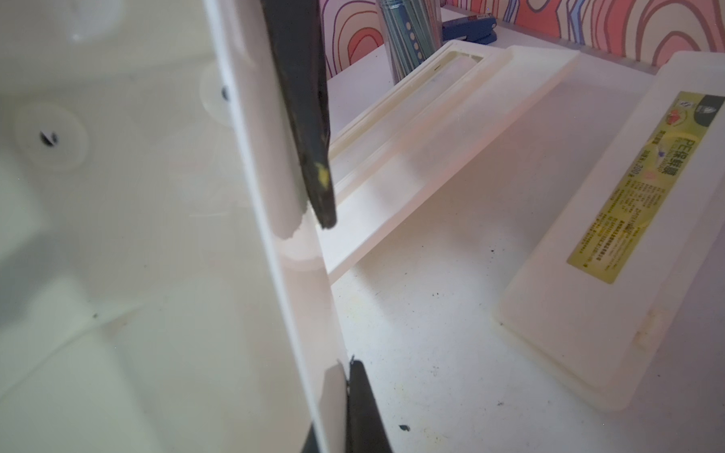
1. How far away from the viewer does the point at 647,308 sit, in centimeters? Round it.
23 centimeters.
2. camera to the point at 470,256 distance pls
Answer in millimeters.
About 296 millimeters from the camera.
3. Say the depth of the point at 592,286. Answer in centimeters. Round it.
25 centimeters, roughly.
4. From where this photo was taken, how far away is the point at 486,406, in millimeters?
226 millimeters from the camera.
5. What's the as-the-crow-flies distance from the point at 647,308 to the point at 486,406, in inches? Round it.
The distance is about 6 inches.
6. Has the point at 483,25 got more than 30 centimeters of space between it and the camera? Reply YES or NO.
YES
